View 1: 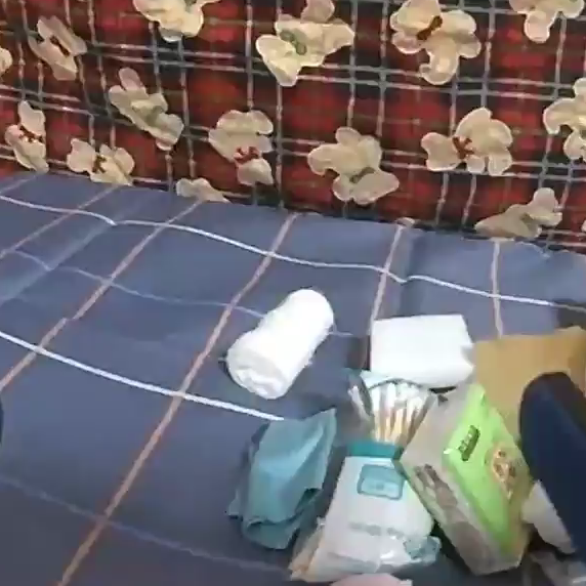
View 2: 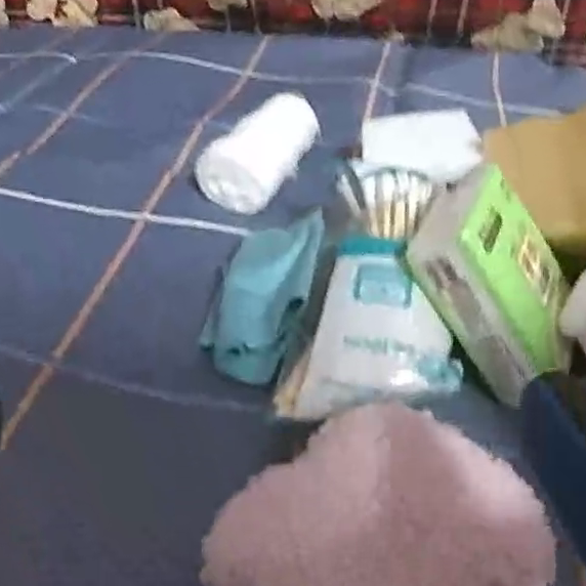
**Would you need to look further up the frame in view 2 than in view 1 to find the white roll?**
yes

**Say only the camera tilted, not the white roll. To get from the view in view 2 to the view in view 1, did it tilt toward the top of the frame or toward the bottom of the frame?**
toward the top of the frame

